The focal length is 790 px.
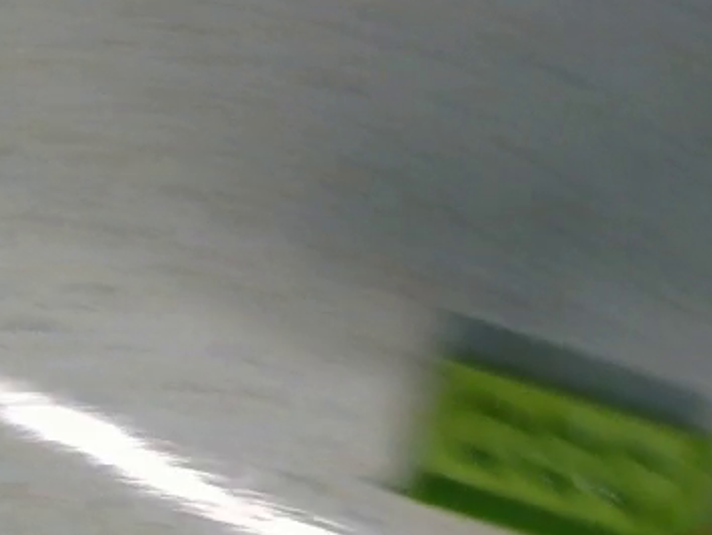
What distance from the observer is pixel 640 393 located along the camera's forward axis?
17.1 centimetres

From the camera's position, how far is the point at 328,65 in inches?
6.60

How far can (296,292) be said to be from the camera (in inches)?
6.80

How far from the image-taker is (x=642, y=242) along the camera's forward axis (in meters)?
0.168

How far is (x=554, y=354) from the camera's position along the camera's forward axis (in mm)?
171

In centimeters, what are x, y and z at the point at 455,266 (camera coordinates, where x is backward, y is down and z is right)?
(-17.1, 0.0, 2.1)

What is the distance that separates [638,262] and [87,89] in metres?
0.124

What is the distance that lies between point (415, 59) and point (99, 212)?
76 millimetres

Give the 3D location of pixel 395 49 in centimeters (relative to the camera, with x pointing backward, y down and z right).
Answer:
(-16.7, -4.5, 0.8)

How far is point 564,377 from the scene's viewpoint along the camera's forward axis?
17.2cm

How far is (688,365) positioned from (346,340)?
0.244ft

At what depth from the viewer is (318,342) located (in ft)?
0.570

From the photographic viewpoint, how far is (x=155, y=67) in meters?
0.169

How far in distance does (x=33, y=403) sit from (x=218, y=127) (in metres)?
0.076

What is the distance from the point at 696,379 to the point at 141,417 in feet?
0.405

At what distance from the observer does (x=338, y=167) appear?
170mm

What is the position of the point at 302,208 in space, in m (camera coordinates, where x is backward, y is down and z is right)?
(-0.171, -0.013, -0.012)

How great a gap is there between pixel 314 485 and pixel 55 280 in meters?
0.075
